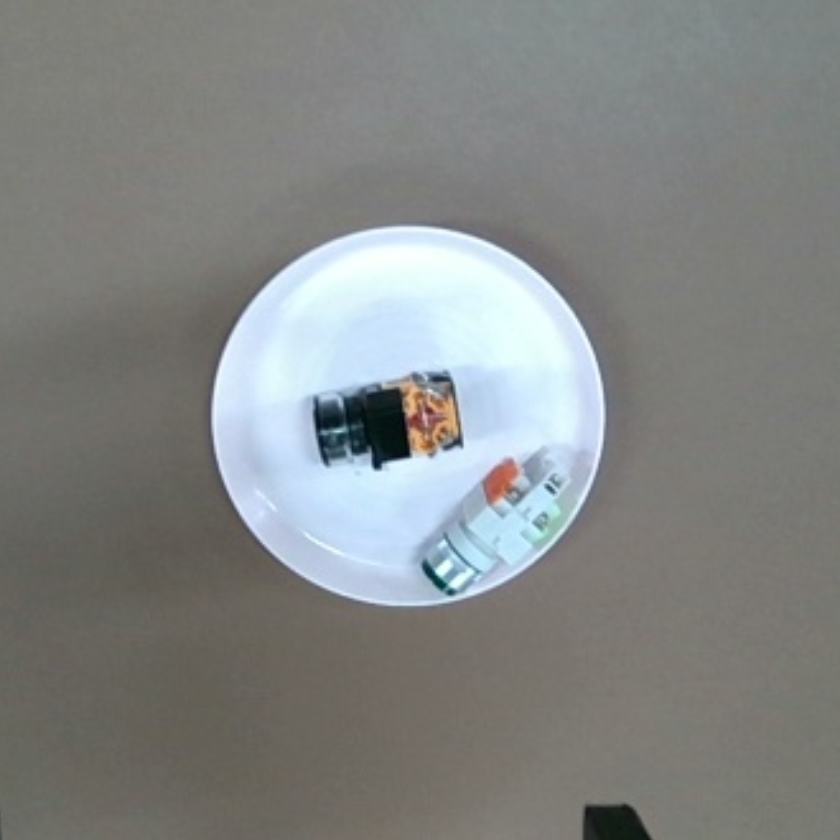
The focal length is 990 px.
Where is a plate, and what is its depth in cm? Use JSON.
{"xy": [383, 304], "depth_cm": 47.1}
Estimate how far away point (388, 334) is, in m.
0.476
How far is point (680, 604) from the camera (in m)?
0.512
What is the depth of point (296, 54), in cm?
44.0
